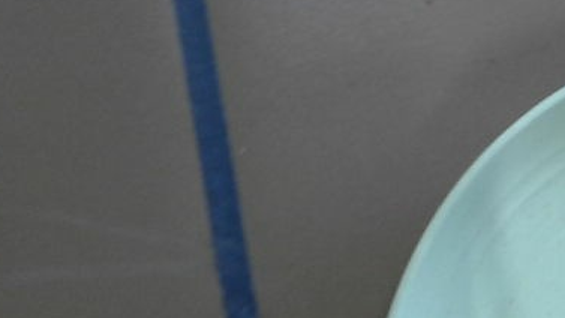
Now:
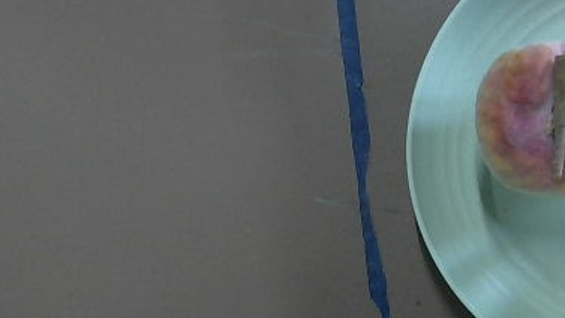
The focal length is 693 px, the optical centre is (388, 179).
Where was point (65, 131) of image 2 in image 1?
out of view
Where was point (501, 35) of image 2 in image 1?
[504, 238]
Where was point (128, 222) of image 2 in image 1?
out of view
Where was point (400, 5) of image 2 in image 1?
[317, 179]
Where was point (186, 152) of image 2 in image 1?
out of view
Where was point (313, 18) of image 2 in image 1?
[158, 204]
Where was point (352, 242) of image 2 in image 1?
out of view
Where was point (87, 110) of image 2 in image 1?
out of view
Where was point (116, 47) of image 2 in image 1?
out of view
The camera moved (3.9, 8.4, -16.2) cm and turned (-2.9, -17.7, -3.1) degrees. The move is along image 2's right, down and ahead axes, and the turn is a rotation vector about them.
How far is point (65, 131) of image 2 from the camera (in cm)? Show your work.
Same point in image 1: out of view, so can't triangulate
Depth by eye ≈ 41.9 cm
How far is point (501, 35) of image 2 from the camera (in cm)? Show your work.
Same point in image 1: (504, 238)
Lens distortion: small
With the camera's turn undone = (504, 238) rotated by (2.9, 17.7, 3.1) degrees = (740, 220)
Parallax in x = 740 - 501 = 239 px
Pixels from centre = 740 - 388 = 352 px
Depth = (focal length × move right - pixels from centre × move ahead) / parallax = (693 × 3.9 - 352 × (-16.2)) / 239 = (2702.7 - (-5702.4)) / 239 = 8405.1 / 239 = 35.2 cm
